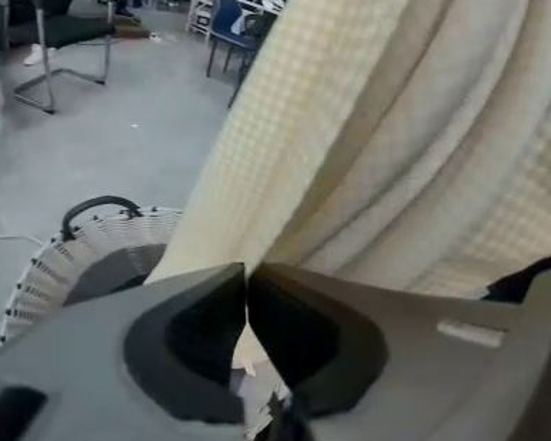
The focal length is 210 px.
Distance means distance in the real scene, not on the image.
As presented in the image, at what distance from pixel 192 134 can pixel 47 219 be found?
0.849m

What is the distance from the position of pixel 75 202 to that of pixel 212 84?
1.582 metres

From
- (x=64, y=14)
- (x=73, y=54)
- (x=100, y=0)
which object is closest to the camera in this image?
(x=64, y=14)

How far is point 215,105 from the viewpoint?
140.2 cm

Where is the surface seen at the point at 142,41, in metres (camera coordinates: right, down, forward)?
(-1.588, -2.098, 1.682)

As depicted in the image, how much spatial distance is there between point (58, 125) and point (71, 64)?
0.905 m

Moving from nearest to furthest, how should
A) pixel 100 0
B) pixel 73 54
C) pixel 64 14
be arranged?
pixel 64 14 < pixel 73 54 < pixel 100 0

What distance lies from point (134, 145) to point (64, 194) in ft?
1.364

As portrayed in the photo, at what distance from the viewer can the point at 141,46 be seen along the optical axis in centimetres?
158.7

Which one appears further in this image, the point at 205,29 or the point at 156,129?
the point at 205,29

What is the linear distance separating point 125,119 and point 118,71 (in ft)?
2.473

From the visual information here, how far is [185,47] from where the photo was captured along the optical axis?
201.3cm

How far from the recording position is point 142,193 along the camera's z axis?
757mm

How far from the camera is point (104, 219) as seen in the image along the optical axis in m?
0.301

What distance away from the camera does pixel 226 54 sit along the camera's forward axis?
91.37 inches

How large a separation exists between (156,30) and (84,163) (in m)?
3.096

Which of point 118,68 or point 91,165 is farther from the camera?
point 118,68

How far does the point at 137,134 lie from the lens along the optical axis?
906mm

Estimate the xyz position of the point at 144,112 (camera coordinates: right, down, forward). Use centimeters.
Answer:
(-78.4, -61.5, 101.7)

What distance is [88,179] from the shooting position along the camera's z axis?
0.661 metres

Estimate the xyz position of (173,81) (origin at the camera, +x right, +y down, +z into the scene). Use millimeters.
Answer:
(-823, -1114, 1377)

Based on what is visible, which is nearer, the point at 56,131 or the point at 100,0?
the point at 56,131

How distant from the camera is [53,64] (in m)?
0.823
